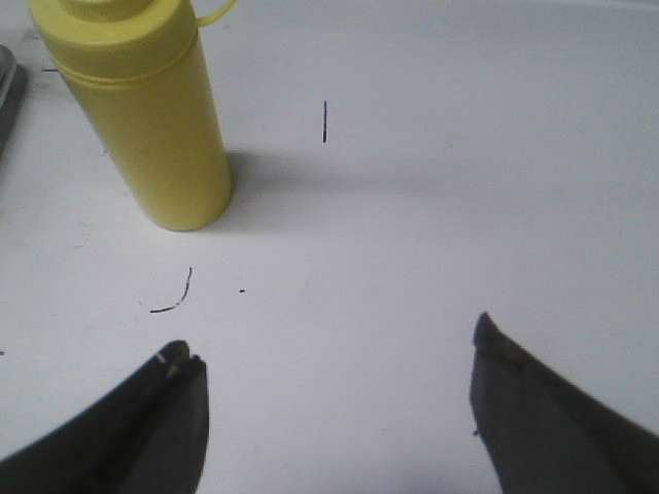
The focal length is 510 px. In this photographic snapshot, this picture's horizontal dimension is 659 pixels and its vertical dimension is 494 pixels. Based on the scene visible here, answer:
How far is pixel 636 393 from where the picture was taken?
31.8cm

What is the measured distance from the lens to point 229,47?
419mm

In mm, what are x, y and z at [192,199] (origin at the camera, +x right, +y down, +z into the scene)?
(-81, -22, 307)

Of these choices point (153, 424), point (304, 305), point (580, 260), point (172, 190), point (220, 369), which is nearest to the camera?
point (153, 424)

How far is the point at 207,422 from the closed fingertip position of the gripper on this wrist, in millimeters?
32

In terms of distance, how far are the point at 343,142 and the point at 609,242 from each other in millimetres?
204

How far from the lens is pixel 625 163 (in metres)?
0.394

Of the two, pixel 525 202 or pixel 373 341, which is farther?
pixel 525 202

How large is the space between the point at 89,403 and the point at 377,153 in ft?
0.833

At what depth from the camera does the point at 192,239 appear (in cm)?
34.6

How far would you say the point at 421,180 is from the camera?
377mm

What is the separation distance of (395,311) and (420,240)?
0.056 metres

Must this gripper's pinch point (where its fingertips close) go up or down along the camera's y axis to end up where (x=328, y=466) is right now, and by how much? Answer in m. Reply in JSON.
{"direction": "down", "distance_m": 0.100}

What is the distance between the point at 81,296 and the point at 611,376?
1.107 ft

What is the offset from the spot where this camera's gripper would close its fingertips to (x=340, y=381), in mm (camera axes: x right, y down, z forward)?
(6, 58, 194)

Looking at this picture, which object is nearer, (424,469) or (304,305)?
(424,469)

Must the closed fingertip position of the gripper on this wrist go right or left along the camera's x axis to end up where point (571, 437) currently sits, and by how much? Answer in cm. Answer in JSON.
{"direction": "right", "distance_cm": 3.2}

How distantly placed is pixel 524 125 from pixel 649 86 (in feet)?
0.404

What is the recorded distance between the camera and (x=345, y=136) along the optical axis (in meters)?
0.390

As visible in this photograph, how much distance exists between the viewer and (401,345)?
12.71 inches

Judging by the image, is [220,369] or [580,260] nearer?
[220,369]

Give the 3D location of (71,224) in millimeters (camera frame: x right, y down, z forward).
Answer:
(-171, -7, 343)

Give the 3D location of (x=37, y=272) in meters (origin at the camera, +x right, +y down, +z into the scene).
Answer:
(-0.185, 0.024, 0.328)

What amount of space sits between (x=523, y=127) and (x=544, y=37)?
0.103 m

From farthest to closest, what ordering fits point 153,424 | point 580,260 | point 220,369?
point 580,260 → point 220,369 → point 153,424

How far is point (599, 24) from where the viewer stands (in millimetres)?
459

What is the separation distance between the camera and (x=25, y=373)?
30.2 cm
